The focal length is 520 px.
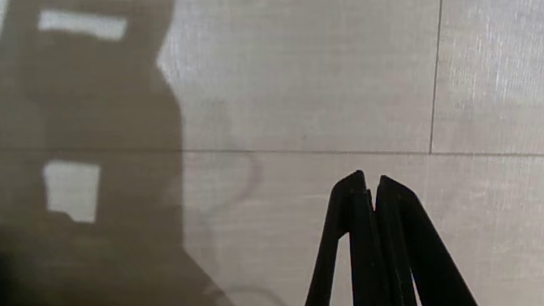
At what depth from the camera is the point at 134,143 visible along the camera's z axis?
18.28 inches

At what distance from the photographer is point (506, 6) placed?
1.325 ft

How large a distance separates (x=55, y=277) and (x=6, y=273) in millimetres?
46

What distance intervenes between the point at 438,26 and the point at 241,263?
264mm

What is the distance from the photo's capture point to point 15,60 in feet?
1.513

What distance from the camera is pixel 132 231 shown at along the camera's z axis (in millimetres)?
481

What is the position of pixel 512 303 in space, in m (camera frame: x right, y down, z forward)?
(0.223, 0.138, 0.449)

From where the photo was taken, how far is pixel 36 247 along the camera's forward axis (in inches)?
19.46

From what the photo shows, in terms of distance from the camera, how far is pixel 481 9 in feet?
1.335

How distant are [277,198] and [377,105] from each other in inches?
4.61

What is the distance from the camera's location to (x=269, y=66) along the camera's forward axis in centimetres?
43.8

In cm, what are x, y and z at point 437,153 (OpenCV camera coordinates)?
(14.1, 0.0, 43.3)

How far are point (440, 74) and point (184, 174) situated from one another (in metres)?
0.232

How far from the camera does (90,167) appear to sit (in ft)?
1.553

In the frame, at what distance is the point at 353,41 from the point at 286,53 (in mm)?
55

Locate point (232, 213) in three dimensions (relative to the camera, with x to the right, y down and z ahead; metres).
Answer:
(-0.034, 0.055, 0.467)

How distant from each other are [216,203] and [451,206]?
20.7cm

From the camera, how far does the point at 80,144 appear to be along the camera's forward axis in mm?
470
